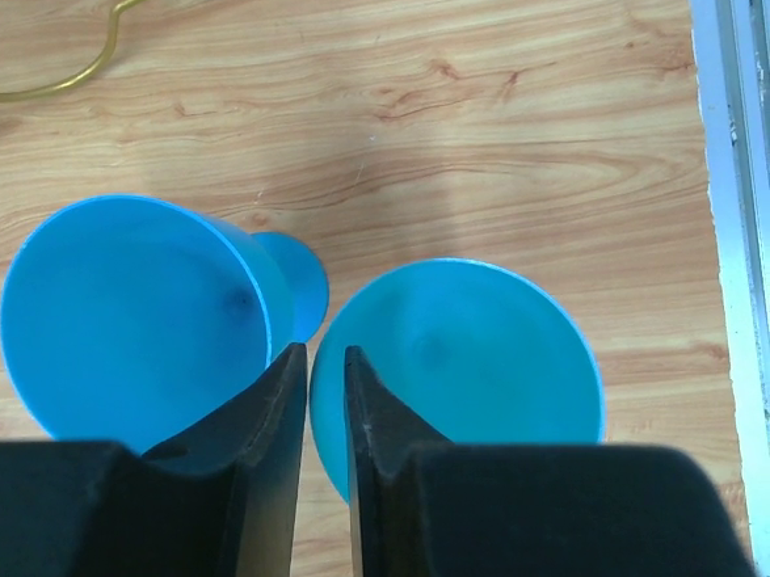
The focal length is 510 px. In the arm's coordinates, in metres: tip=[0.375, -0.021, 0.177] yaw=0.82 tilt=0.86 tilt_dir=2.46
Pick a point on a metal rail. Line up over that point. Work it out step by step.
Metal rail: pixel (743, 179)
Where the gripper would land: (356, 322)
Error right in the picture ≈ 0.224 m
Error up in the picture ≈ 0.085 m
Picture right, in the arm's axes = (cos(yaw), sin(yaw)) = (cos(0.82), sin(0.82)) = (0.682, 0.731)
Picture up, in the arm's axes = (-sin(yaw), cos(yaw)) = (-0.731, 0.682)
Move = error right · picture right + error up · picture up = 0.224 · (0.682, 0.731) + 0.085 · (-0.731, 0.682) = (0.091, 0.222) m
Goal = tip + move = (0.375, -0.021) + (0.091, 0.222) = (0.466, 0.201) m
Length of the move = √(0.091² + 0.222²) = 0.240 m
Lined up to begin with (within 0.02 m)? 0.240 ≥ 0.02, so no
